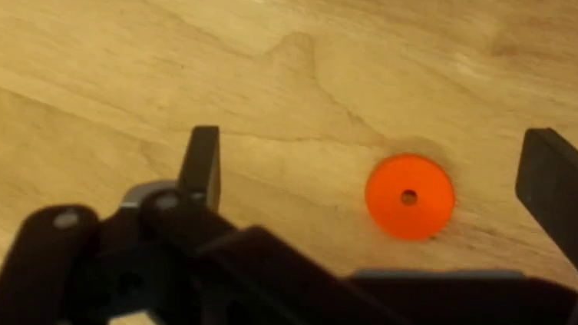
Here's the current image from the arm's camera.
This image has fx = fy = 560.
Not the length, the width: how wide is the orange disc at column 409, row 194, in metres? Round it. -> 0.04 m
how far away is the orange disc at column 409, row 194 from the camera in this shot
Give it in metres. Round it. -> 0.25 m
